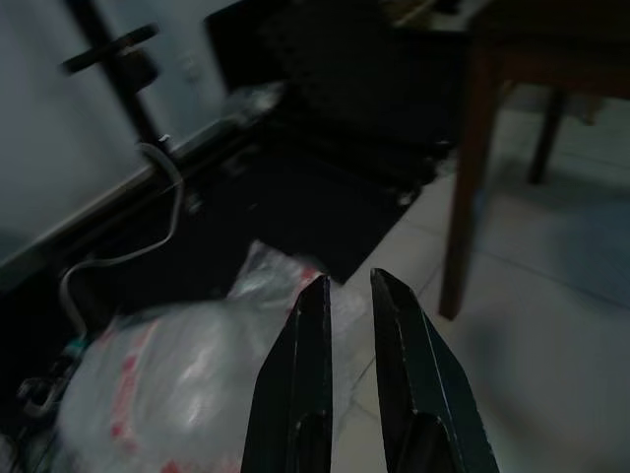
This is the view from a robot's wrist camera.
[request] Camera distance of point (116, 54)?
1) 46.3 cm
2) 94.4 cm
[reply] 2) 94.4 cm
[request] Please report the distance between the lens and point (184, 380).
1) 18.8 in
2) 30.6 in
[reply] 2) 30.6 in
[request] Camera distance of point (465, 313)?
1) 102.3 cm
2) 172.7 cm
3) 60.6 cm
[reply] 1) 102.3 cm
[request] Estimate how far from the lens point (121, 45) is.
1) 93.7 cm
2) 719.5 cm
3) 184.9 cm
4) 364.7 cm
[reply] 1) 93.7 cm
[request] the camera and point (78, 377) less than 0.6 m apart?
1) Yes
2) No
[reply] 2) No
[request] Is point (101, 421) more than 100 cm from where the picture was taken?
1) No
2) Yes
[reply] 1) No
